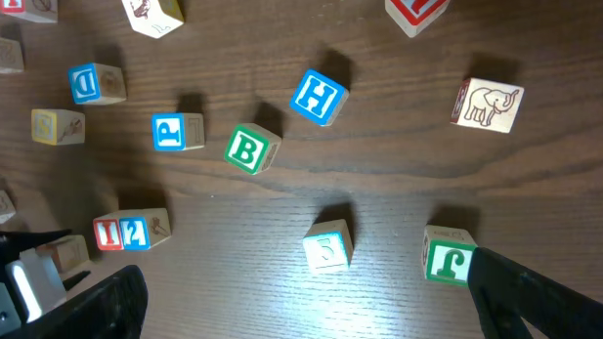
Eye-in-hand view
Of the teal block located at <328, 249> and the elephant block located at <489, 105>, the one farther from the camera is the teal block.
The picture puts point <528, 249> at a depth of 0.23 m.
The depth of point <453, 325> is 0.25 m.
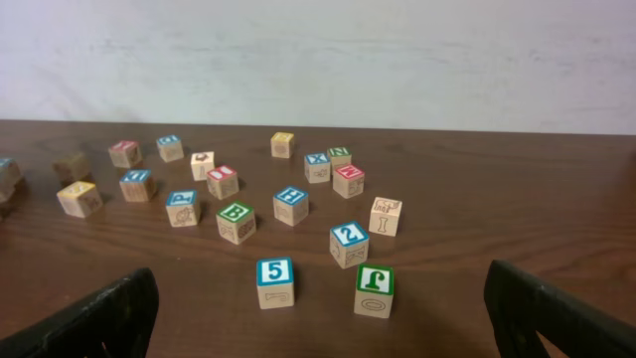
The picture puts the green-framed cube located at <375, 289> at a depth of 0.26 m.
The depth of point <451, 320> is 0.27 m.
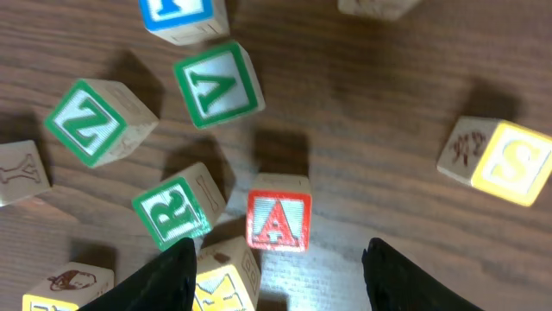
The picture puts point <480, 48> at a depth of 0.14 m.
The depth of the yellow cube located at <226, 276> is 0.14 m.
